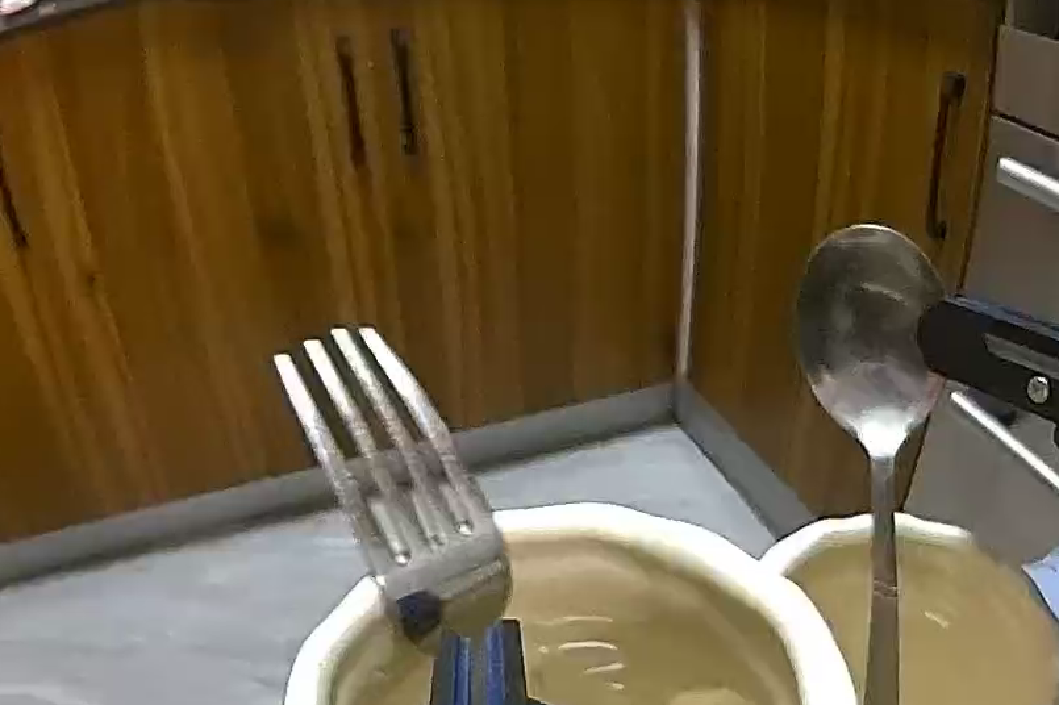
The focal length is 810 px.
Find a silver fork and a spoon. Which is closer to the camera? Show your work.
Silver fork: at (426, 532), depth ≈ 13.5 cm
Spoon: at (864, 288), depth ≈ 17.1 cm
Compare the depths: 13.5 < 17.1
Closer: silver fork
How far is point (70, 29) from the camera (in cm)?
68.3
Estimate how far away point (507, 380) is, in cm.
112.2
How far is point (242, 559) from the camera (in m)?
1.096
